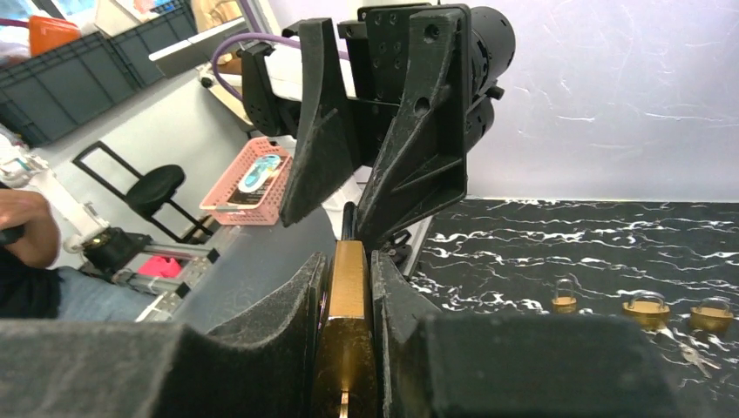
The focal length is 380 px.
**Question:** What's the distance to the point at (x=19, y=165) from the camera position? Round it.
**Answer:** The depth is 88 centimeters.

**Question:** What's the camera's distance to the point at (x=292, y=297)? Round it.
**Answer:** I'd say 9 centimeters.

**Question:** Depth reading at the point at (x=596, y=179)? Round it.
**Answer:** Roughly 72 centimeters from the viewpoint.

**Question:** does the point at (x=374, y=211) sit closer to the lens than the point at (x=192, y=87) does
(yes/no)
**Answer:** Yes

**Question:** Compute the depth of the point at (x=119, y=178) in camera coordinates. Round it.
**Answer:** Estimated at 205 centimeters.

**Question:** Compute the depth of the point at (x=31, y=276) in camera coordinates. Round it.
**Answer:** 88 centimeters.

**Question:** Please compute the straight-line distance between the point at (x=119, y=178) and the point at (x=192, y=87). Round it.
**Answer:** Roughly 80 centimeters.

